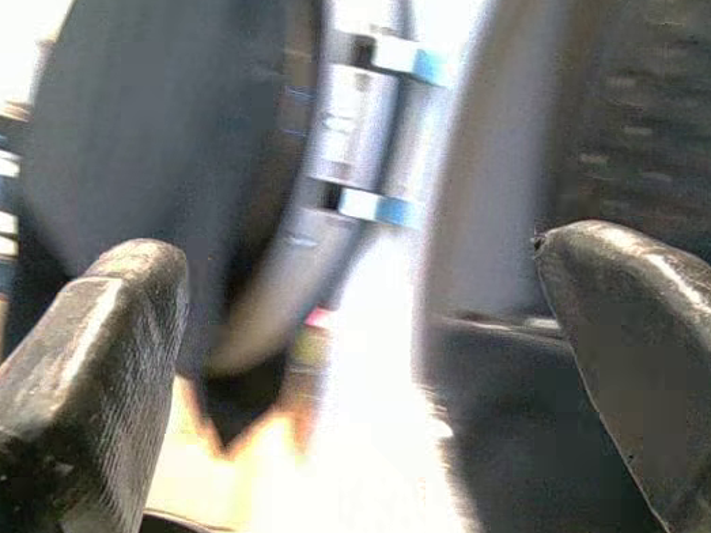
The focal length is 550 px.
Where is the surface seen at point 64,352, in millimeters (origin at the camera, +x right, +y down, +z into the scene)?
(-32, 10, 60)

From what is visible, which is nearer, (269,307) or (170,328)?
(170,328)

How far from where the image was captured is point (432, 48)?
0.304m

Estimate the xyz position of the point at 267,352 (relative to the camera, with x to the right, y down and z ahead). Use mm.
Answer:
(-60, 58, 370)

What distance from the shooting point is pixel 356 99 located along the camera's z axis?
0.317 m

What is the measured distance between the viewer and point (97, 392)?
59 mm

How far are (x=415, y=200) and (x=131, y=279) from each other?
253 mm

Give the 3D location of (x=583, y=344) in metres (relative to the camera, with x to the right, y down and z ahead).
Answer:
(0.039, 0.013, 0.094)

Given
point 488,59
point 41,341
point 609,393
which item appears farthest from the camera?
point 488,59

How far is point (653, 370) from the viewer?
0.075 meters

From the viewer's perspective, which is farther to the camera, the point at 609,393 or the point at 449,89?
the point at 449,89

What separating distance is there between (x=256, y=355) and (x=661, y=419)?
1.036 ft

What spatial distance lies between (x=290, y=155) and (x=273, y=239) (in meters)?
0.052

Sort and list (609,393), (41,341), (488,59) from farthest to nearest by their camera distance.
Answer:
(488,59) → (609,393) → (41,341)

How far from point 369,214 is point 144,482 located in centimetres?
26.4

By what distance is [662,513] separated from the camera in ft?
0.246

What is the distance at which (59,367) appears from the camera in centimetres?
5.8

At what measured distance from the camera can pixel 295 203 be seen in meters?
0.332

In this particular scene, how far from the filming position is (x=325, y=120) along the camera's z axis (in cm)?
32.0

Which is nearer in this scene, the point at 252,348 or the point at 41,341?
the point at 41,341

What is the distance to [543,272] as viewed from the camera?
109 millimetres

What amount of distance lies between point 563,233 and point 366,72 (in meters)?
0.244

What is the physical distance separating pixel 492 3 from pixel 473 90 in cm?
4.2
